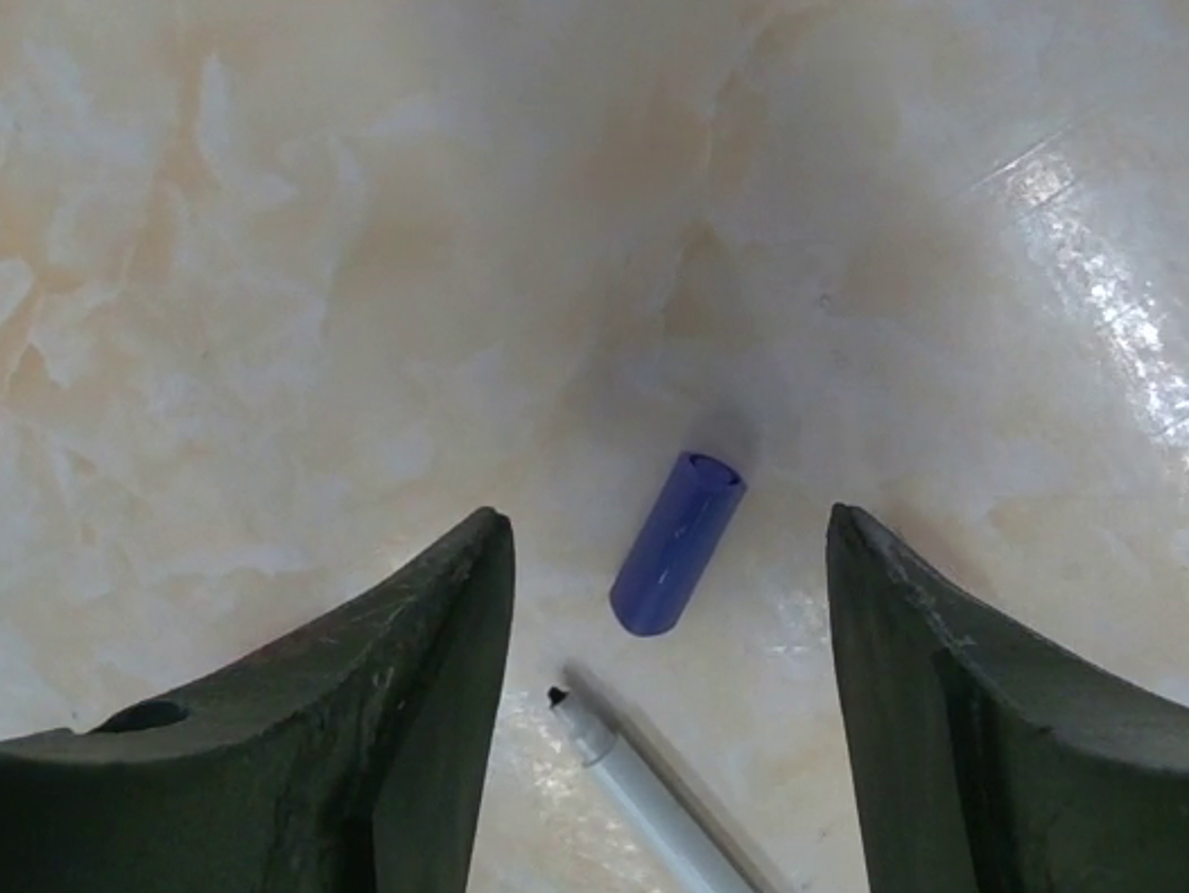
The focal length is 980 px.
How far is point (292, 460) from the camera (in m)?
0.178
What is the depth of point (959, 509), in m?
0.160
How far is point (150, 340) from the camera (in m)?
0.176
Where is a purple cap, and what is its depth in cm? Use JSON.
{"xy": [692, 509], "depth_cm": 15.9}
